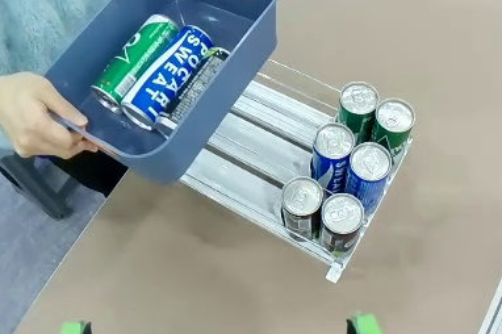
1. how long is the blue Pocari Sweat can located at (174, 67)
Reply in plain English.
Taking its longest dimension, the blue Pocari Sweat can located at (174, 67) measures about 15.0 cm.
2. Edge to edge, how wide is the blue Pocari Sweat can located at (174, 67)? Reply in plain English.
Width-wise, the blue Pocari Sweat can located at (174, 67) comes in at 5.0 cm.
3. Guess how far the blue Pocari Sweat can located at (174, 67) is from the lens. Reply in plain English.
The distance from the camera to the blue Pocari Sweat can located at (174, 67) is 58.3 cm.
